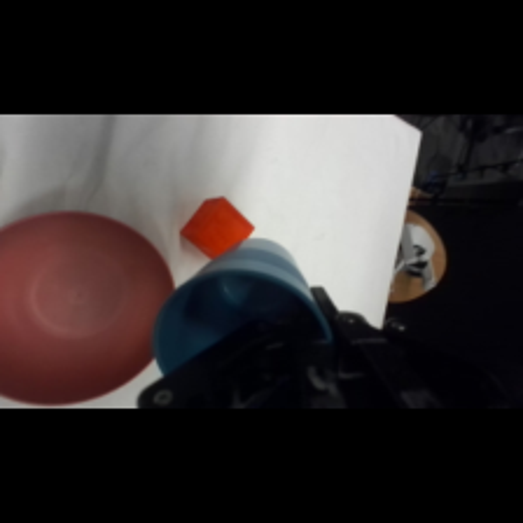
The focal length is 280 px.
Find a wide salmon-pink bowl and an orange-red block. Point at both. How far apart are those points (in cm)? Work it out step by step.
Wide salmon-pink bowl: at (82, 295), depth ≈ 30.2 cm
Orange-red block: at (215, 225), depth ≈ 32.0 cm
Offset in the image plane ≈ 15.9 cm
Depth offset = 32.0 - 30.2 = 1.8 cm
Total distance = √(offset in the image plane² + depth offset²) = √(15.9² + 1.8²) = 16.0 cm
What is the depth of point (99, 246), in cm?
29.6
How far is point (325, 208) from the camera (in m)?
0.472
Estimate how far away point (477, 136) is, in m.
1.789
